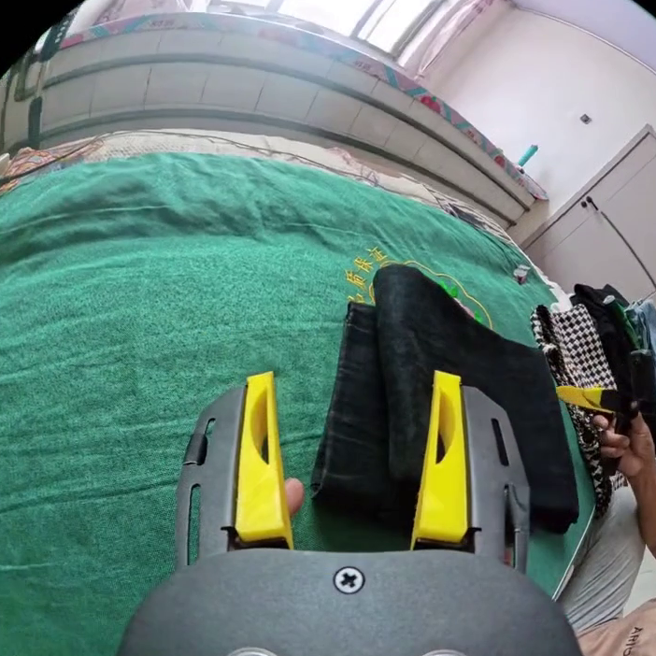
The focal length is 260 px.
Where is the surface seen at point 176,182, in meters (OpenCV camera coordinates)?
(-0.196, -0.193, 0.289)

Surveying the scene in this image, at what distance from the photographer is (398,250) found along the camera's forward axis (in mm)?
409

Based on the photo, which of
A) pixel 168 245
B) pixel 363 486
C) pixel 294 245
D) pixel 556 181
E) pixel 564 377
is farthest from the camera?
pixel 556 181

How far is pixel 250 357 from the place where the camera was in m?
0.197

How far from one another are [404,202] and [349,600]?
2.011ft

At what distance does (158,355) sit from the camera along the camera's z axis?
17.2 centimetres

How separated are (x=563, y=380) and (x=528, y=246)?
2242mm

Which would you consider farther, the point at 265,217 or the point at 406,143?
the point at 406,143

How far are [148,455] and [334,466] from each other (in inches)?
4.68

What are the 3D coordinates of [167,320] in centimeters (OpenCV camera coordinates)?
(-12.7, -1.0, 19.1)

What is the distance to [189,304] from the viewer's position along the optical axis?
207 mm

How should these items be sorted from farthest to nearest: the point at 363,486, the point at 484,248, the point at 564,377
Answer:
the point at 484,248 > the point at 564,377 > the point at 363,486

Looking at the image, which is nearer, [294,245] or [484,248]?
[294,245]

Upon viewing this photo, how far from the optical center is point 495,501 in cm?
5.3

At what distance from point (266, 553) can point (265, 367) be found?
0.518ft

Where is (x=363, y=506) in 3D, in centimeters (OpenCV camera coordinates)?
(2.1, 11.4, 14.3)

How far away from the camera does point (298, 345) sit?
0.733 feet

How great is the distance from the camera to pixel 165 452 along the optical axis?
0.444ft

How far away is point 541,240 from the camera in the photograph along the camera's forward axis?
72.77 inches

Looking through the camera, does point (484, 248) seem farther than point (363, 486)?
Yes

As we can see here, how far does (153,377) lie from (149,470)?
0.063m

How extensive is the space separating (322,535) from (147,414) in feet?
0.459

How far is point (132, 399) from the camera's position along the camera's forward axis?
147 mm
